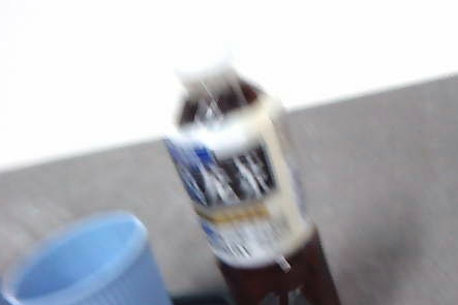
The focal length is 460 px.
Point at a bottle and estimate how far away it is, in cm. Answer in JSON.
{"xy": [227, 142], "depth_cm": 20.0}
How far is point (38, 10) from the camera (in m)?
0.699
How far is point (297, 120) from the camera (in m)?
0.676
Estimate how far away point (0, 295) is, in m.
0.329
